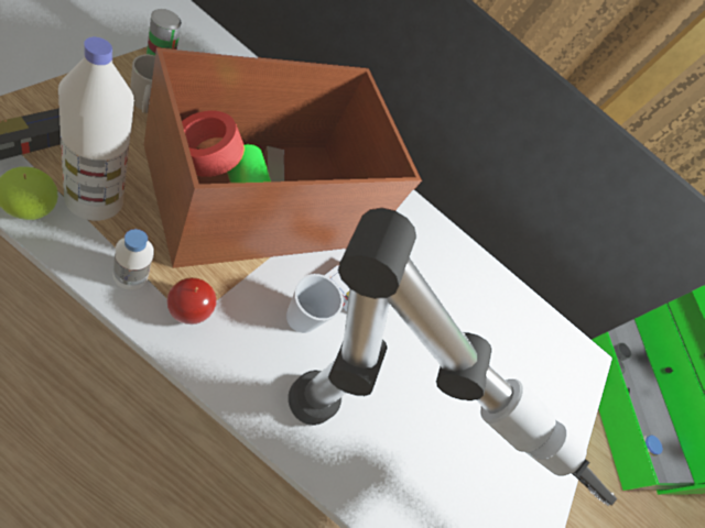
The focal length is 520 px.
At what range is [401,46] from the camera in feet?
3.737

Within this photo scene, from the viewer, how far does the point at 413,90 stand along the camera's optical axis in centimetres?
118.8

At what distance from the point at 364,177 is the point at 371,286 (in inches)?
21.26

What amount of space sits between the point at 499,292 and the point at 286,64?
64.9 cm

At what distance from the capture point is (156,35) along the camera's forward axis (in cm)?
94.5

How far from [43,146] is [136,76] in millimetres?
202

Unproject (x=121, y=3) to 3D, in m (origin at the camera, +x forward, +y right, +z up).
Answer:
(1.102, -0.493, 0.556)

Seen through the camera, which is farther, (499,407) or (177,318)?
(177,318)

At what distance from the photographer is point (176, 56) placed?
79.3 centimetres

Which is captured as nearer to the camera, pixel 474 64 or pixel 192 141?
pixel 192 141

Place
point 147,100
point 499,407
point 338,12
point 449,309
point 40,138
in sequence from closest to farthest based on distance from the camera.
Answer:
point 499,407 → point 40,138 → point 147,100 → point 449,309 → point 338,12

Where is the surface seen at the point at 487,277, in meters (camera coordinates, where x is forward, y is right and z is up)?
(1.148, 0.300, -0.031)

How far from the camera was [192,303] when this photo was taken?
0.766m

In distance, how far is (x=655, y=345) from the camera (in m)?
2.168

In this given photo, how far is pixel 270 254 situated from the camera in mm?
928

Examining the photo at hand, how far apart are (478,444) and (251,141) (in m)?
0.720

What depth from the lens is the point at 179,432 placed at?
1.464 metres
